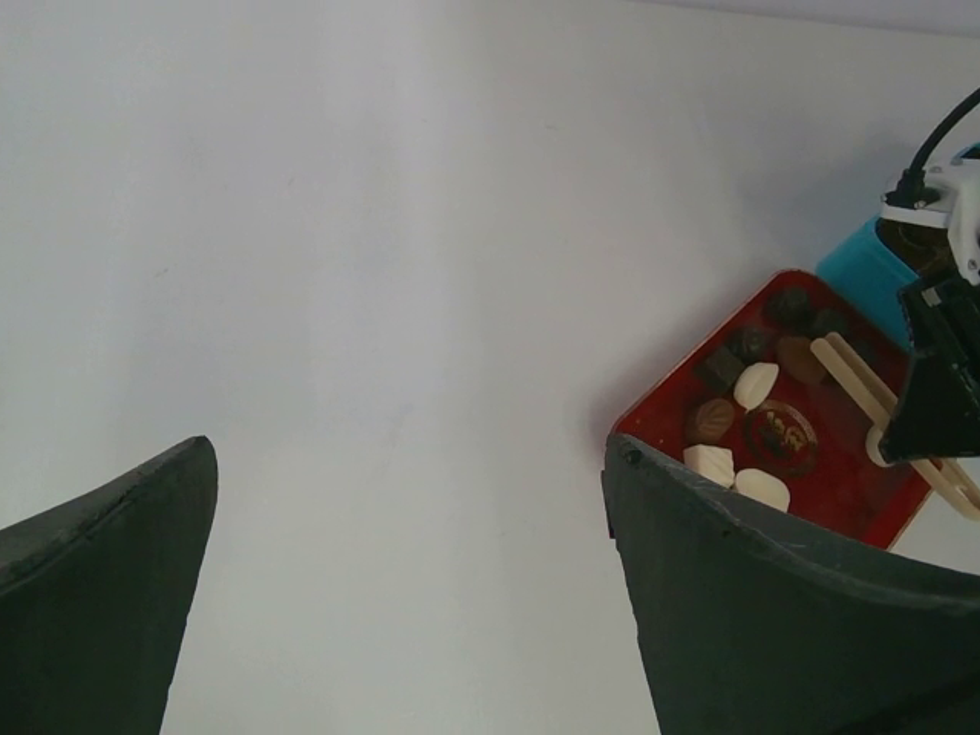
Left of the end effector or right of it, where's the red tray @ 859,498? right
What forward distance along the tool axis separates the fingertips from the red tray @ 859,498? approx. 12.6 cm
